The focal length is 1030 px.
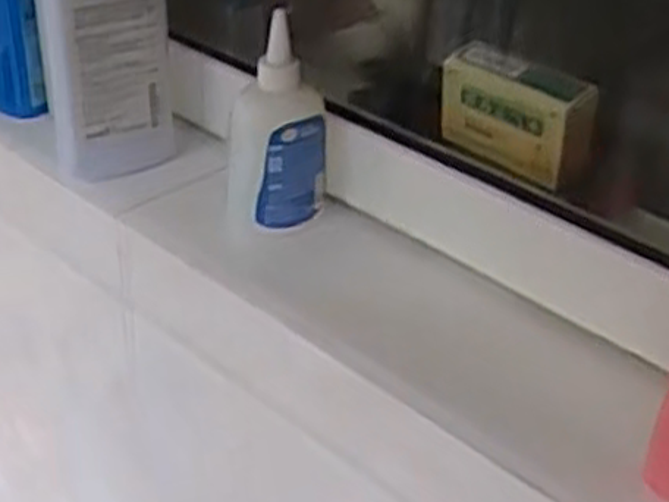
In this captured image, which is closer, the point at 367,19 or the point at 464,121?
the point at 464,121

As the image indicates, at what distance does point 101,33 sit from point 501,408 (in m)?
0.349

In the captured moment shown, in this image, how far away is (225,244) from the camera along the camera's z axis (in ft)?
2.133

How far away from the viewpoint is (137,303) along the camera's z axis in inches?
28.70

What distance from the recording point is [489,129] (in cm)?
72.9

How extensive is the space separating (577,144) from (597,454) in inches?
10.91

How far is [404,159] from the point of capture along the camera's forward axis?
2.092ft

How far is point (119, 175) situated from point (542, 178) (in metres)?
0.301

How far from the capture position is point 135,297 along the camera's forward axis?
724 mm

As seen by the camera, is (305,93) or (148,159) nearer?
(305,93)

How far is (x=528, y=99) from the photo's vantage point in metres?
0.688

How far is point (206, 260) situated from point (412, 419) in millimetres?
179

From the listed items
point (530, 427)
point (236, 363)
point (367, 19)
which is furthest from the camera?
point (367, 19)

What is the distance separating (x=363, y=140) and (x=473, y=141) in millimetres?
126

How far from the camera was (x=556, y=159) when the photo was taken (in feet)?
2.377

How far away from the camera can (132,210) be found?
2.285 feet

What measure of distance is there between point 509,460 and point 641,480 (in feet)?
0.208

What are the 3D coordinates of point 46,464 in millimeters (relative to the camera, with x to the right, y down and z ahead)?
(-305, 226, 1086)

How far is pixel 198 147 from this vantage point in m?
0.757

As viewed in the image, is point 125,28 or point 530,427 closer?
point 530,427

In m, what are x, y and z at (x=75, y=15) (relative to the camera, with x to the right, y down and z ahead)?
(-0.163, -0.149, 0.647)

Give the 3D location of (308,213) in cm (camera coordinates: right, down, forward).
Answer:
(-1.7, -2.5, 68.3)

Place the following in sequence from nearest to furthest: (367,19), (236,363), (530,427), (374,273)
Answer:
(530,427), (374,273), (236,363), (367,19)
